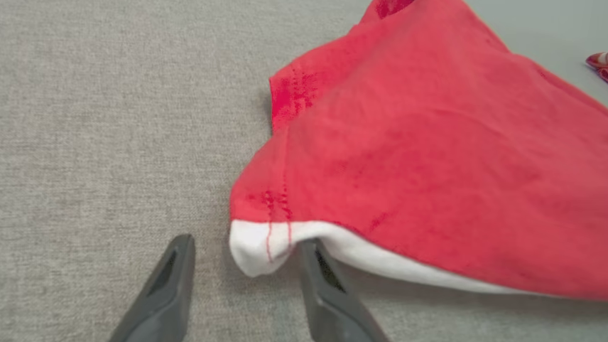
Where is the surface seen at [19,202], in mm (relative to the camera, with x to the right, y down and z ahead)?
(-101, 10, 111)

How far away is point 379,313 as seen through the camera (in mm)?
139

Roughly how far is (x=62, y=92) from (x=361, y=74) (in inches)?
5.23

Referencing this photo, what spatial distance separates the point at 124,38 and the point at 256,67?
75 millimetres

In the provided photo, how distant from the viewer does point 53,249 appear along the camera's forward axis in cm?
10.6

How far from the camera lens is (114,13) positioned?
0.206 m

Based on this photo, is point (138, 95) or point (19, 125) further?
point (138, 95)

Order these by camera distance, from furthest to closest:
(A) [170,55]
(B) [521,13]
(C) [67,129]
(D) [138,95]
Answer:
(B) [521,13] → (A) [170,55] → (D) [138,95] → (C) [67,129]

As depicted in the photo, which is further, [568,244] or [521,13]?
[521,13]

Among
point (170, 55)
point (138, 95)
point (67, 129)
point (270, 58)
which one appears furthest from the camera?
point (270, 58)

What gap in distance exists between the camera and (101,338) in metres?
0.096

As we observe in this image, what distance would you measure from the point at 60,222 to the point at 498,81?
0.723 feet

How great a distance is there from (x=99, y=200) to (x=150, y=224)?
2.1 centimetres

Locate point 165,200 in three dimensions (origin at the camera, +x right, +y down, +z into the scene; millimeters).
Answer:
(-54, 11, 132)

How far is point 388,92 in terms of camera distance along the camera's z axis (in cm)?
15.2

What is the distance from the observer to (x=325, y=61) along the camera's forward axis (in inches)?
7.34

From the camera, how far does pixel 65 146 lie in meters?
0.132

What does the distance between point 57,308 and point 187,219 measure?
0.053 m

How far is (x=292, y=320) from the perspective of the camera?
0.403 ft

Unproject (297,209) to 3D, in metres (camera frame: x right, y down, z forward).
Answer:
(-0.002, 0.012, 0.109)

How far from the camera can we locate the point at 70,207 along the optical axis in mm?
117

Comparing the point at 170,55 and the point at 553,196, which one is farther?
the point at 170,55

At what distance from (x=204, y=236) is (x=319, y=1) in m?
0.259
